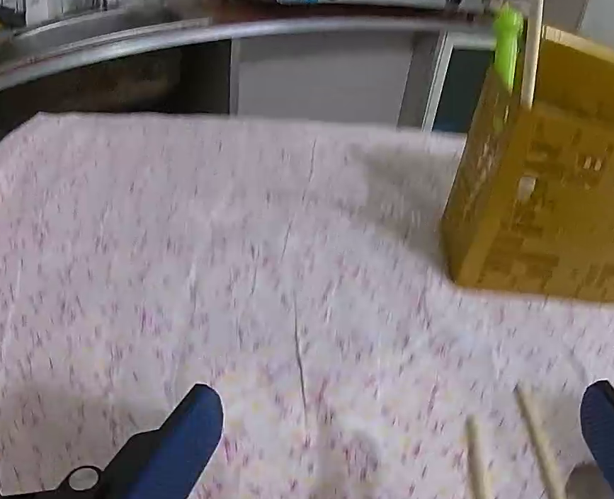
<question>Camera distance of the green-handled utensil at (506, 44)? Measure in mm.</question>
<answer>Roughly 229 millimeters.</answer>
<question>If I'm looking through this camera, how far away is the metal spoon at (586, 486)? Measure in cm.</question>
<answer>16.0 centimeters, roughly.</answer>
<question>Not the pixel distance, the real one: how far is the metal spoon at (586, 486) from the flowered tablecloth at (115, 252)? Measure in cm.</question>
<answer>Roughly 30.7 centimeters in a straight line.</answer>
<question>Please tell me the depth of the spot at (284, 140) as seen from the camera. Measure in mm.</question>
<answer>398 millimeters, roughly.</answer>
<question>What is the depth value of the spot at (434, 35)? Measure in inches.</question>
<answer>The camera is 42.2 inches from the spot at (434, 35).</answer>
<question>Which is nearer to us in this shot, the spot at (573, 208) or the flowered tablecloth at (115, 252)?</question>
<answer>That's the spot at (573, 208).</answer>
